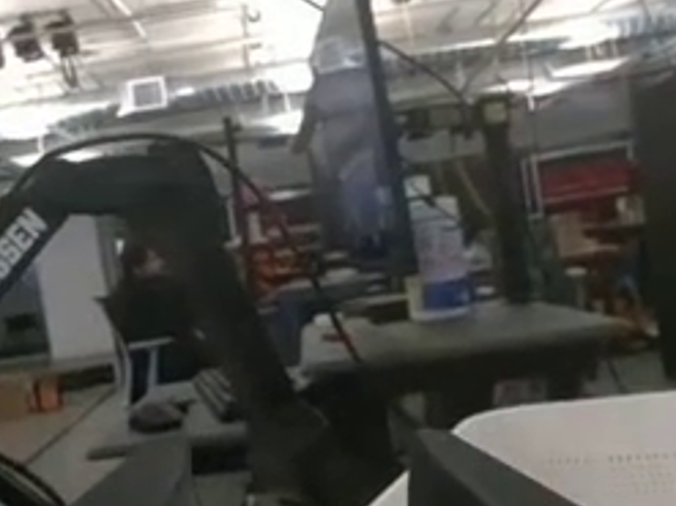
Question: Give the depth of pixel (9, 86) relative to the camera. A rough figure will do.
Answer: 4.91 m

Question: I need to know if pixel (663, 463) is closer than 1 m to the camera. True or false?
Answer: true

